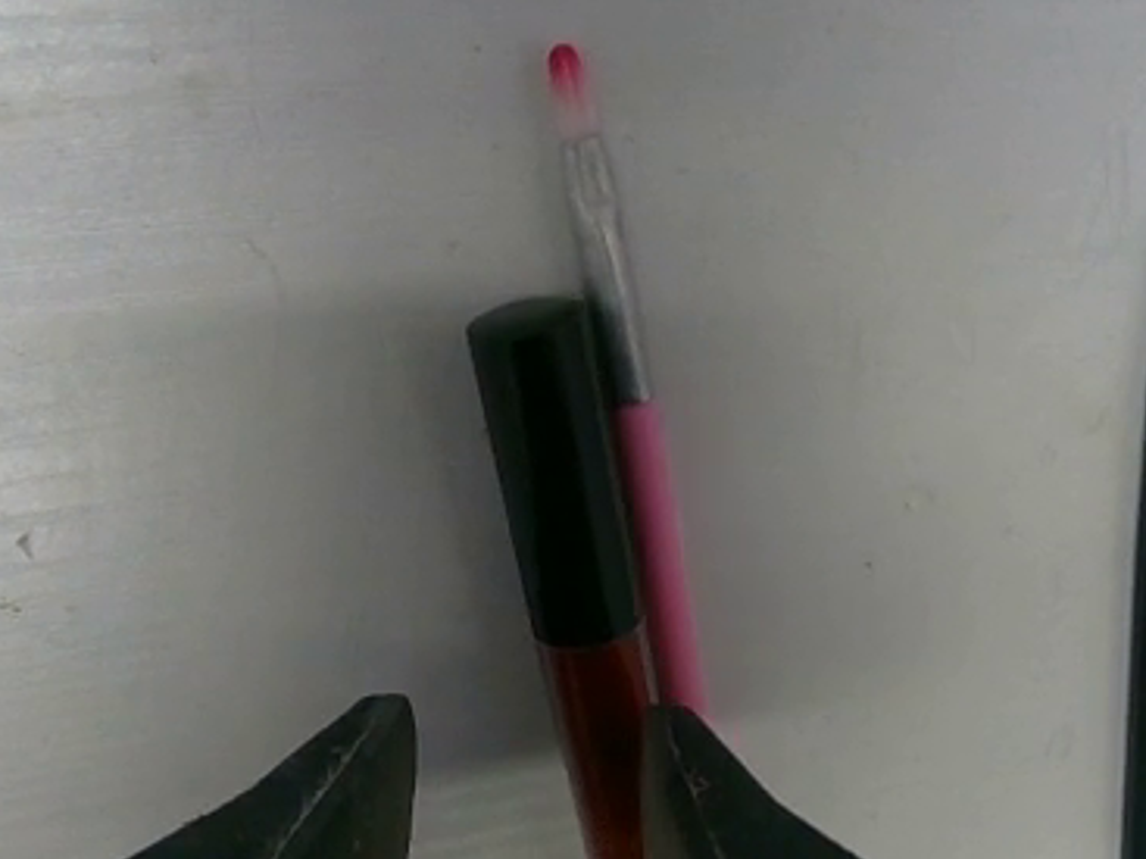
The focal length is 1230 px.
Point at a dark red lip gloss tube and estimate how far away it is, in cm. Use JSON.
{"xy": [532, 345], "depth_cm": 12.7}
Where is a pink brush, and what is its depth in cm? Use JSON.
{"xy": [588, 167], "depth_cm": 12.8}
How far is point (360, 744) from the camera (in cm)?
12.4
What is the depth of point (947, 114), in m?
0.133
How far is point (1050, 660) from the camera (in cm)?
17.0
